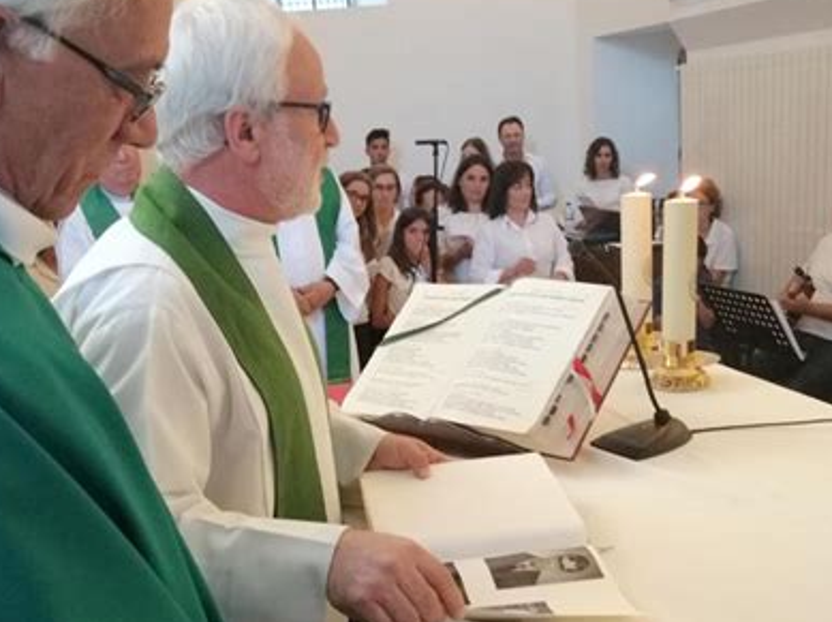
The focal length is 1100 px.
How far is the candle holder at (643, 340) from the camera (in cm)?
216.0
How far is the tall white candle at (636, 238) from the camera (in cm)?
199.0
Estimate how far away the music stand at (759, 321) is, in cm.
342.0
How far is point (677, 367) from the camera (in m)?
1.920
